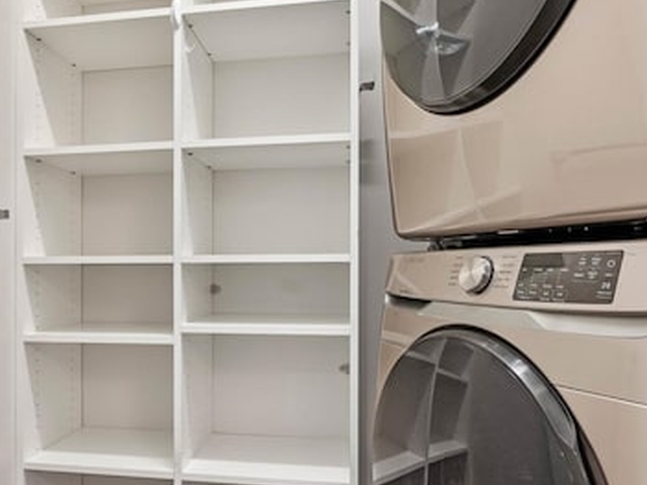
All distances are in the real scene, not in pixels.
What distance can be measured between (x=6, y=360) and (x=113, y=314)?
0.41 meters

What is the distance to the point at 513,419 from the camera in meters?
0.71

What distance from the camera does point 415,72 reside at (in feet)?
3.20

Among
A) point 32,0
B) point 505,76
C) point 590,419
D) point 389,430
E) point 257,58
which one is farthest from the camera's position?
point 257,58

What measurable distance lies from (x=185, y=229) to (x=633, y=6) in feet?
3.33

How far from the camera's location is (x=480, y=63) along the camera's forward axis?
814 mm

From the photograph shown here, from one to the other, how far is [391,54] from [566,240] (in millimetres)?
485

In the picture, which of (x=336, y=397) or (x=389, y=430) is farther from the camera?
(x=336, y=397)

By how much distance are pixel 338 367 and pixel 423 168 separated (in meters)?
0.89

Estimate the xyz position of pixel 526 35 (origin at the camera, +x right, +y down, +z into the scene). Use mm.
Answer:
(238, -248, 740)

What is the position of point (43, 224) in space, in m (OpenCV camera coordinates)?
(-0.80, -0.05, 1.50)

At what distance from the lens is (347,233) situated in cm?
171

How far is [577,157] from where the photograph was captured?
68 centimetres

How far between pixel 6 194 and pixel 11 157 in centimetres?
10

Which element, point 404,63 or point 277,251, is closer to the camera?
point 404,63

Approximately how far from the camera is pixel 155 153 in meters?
1.45

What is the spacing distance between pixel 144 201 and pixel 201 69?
45cm

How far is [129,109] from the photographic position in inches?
68.9

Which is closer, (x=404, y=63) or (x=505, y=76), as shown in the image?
(x=505, y=76)

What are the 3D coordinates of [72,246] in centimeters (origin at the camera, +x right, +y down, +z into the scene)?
(-79, 1, 168)

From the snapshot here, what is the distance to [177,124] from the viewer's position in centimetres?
136

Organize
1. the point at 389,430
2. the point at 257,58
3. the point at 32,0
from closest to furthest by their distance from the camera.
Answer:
the point at 389,430
the point at 32,0
the point at 257,58

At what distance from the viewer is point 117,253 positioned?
1712 mm
